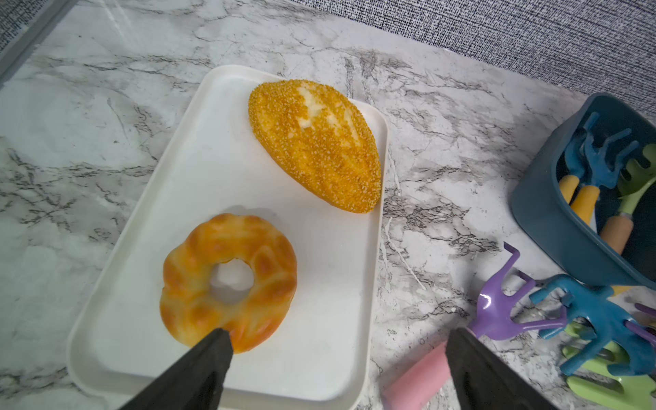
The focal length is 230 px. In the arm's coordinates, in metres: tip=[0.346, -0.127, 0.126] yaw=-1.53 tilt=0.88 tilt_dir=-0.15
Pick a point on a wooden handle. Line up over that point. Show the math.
Wooden handle: pixel (584, 204)
Going straight down, the gripper lands at: (306, 323)
Offset right in the image ≈ 0.324 m
Offset up in the image ≈ 0.119 m
Image right, in the arm's axes = (cos(yaw), sin(yaw)) = (cos(-1.53), sin(-1.53)) = (0.041, -0.999)
Image up, in the arm's axes = (-sin(yaw), cos(yaw)) = (0.999, 0.041)
Move = offset right × image right + offset up × image up = 0.324 × (0.041, -0.999) + 0.119 × (0.999, 0.041) = (0.132, -0.319) m
Goal = tip + move = (0.346, -0.127) + (0.132, -0.319) = (0.478, -0.446) m
Distance to move = √(0.132² + (-0.319)²) = 0.345 m
Lined up already (within 0.02 m)? 0.345 ≥ 0.02, so no
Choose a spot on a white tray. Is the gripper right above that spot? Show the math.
White tray: pixel (215, 174)
Going straight down, the gripper lands at: (306, 323)
Offset right in the image ≈ -0.097 m
Offset up in the image ≈ 0.128 m
Image right, in the arm's axes = (cos(yaw), sin(yaw)) = (cos(-1.53), sin(-1.53)) = (0.041, -0.999)
Image up, in the arm's axes = (-sin(yaw), cos(yaw)) = (0.999, 0.041)
Move = offset right × image right + offset up × image up = -0.097 × (0.041, -0.999) + 0.128 × (0.999, 0.041) = (0.124, 0.102) m
Goal = tip + move = (0.346, -0.127) + (0.124, 0.102) = (0.470, -0.025) m
Distance to move = √(0.124² + 0.102²) = 0.161 m
Lined up (within 0.02 m)? 0.161 ≥ 0.02, so no
